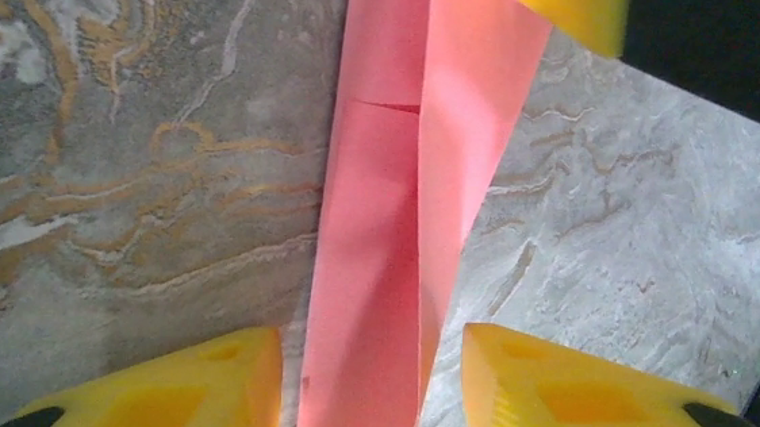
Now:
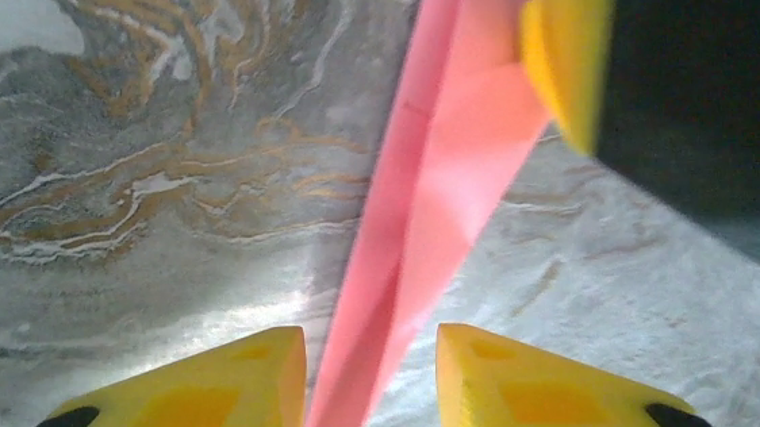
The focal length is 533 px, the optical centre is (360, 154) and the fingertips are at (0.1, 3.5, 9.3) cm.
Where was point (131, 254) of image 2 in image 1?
out of view
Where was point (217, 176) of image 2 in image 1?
[105, 210]
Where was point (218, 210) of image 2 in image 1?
[113, 254]
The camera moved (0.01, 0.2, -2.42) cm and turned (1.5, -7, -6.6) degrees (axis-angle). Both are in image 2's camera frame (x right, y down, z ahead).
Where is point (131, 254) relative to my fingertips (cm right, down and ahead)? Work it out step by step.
In image 1: out of view, so can't triangulate
Depth by eye: about 9.7 cm
Right of the camera = (x - centre x) * depth / focal length = (131 - 360) * 9.7 / 533 = -4.2 cm
Down from the camera = (y - centre y) * depth / focal length = (254 - 154) * 9.7 / 533 = 1.8 cm
Offset = (right, down, depth) - fingertips = (-4.2, 1.8, 9.7) - (0.1, 3.5, 9.3) = (-4.3, -1.7, 0.4) cm
If I closed now, would that point be between the fingertips? maybe
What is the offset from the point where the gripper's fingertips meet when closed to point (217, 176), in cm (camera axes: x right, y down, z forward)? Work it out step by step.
In image 1: (105, 210)
Lens distortion: small
Without the rotation = (105, 210) rotated by (-1.5, 7, 6.6) degrees = (175, 196)
Parallax in x = 175 - 217 = -42 px
Pixels from centre = 175 - 360 = -185 px
Depth = (focal length * move right - pixels from centre * move ahead) / parallax = (533 * 0.01 - (-185) * (-2.42)) / (-42) = (5.33 - 447.7) / (-42) = -442.37 / (-42) = 10.5 cm
Right of the camera = (x - centre x) * depth / focal length = (217 - 360) * 10.5 / 533 = -2.8 cm
Down from the camera = (y - centre y) * depth / focal length = (176 - 154) * 10.5 / 533 = 0.4 cm
Offset = (right, down, depth) - fingertips = (-2.8, 0.4, 10.5) - (0.1, 3.5, 9.3) = (-2.9, -3.1, 1.2) cm
If I closed now, would that point be between the fingertips? no
